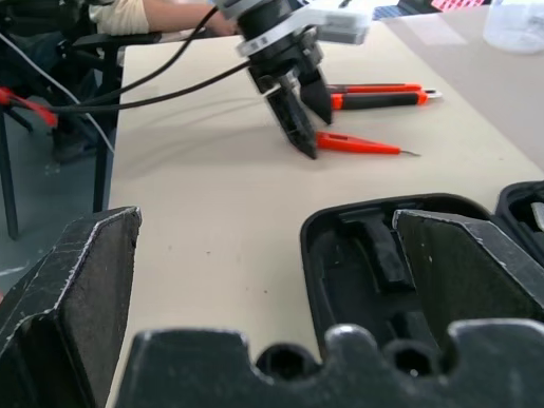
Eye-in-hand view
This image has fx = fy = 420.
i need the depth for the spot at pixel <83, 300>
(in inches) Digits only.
2.5
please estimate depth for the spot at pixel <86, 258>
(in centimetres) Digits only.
6.5
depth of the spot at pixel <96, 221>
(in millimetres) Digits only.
74
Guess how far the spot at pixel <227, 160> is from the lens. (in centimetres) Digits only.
40.2
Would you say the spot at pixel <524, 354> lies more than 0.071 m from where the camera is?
no
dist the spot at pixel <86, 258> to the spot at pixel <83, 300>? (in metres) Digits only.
0.007
